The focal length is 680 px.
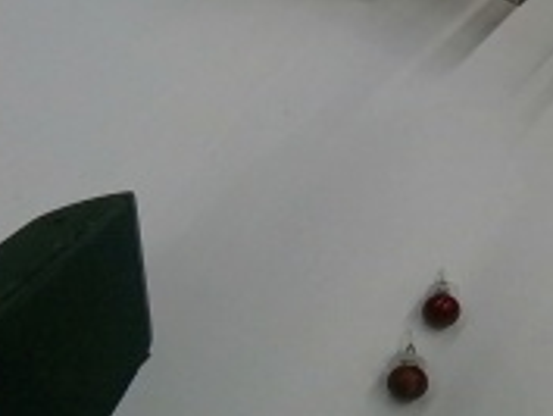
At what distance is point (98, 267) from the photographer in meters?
0.083

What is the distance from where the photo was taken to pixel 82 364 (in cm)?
8.1

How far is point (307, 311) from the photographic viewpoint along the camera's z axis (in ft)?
0.698

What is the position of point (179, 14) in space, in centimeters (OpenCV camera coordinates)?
(-3.9, -8.0, 28.9)

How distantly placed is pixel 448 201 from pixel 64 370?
0.585ft

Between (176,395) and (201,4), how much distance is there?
166mm

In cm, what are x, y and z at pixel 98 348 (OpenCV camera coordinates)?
(-1.9, 1.6, 8.3)

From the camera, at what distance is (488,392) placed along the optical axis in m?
0.196

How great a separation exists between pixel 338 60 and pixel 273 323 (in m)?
0.117

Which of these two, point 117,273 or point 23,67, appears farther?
point 23,67

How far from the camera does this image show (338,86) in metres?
0.267

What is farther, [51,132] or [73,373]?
[51,132]

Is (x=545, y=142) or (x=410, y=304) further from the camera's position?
(x=545, y=142)

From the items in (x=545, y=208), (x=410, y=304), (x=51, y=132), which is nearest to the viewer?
(x=410, y=304)

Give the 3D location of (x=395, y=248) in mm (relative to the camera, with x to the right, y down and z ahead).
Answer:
(40, 14, 225)

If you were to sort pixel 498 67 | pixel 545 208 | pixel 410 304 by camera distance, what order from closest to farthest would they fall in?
1. pixel 410 304
2. pixel 545 208
3. pixel 498 67

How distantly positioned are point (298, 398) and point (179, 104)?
11.9 centimetres

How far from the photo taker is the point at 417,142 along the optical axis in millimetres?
251

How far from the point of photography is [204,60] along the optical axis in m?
0.274

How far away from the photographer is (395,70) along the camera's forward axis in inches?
10.70

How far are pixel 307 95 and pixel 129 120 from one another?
0.213 ft

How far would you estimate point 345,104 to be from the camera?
0.858 ft

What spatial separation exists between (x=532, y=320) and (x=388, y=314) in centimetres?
4.7
